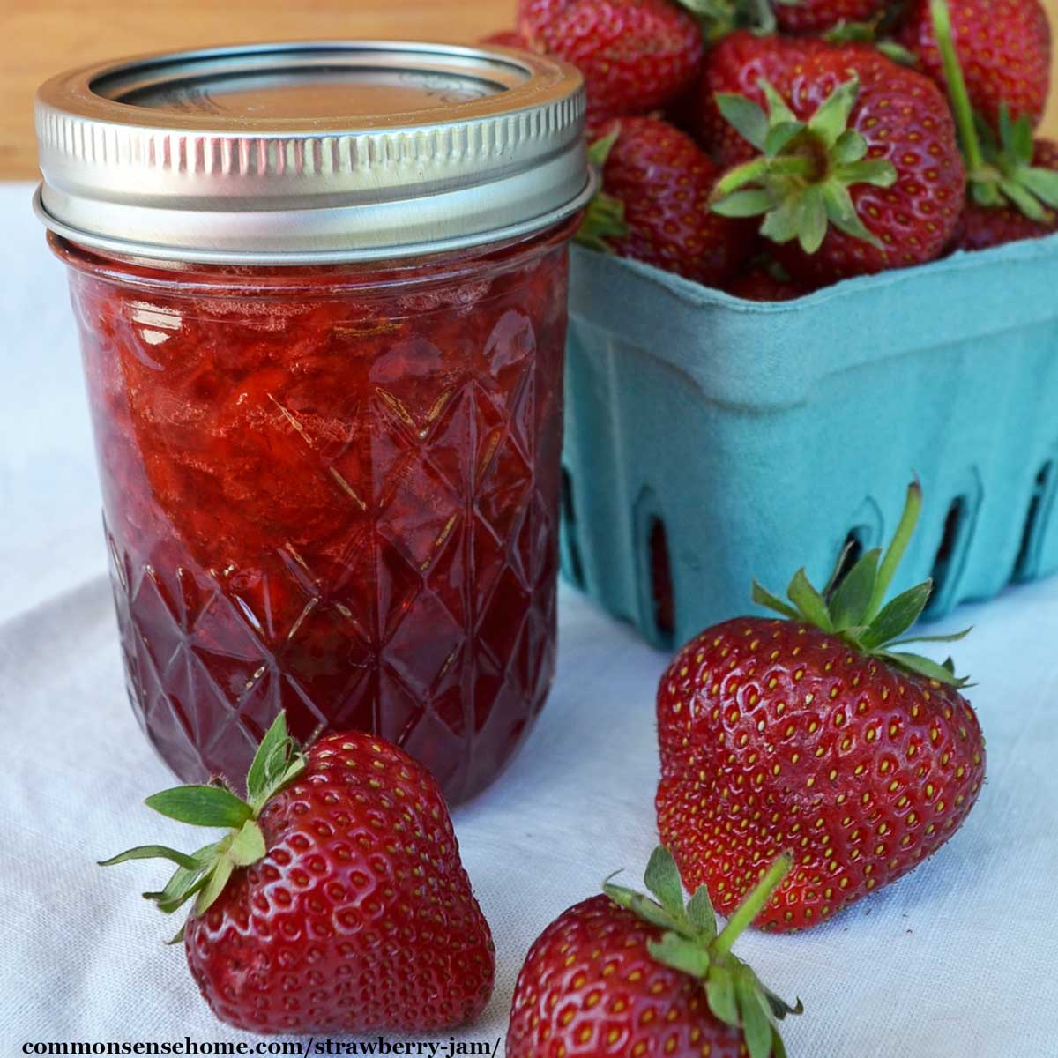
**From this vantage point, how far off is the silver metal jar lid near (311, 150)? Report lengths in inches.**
11.3

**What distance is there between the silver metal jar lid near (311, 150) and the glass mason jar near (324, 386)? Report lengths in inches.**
1.3

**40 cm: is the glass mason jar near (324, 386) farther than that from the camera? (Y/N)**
N.

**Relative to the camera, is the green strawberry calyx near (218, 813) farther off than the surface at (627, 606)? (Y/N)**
N.

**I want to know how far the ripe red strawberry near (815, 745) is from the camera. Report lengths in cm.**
30.5

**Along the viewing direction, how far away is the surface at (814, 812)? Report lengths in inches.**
12.1

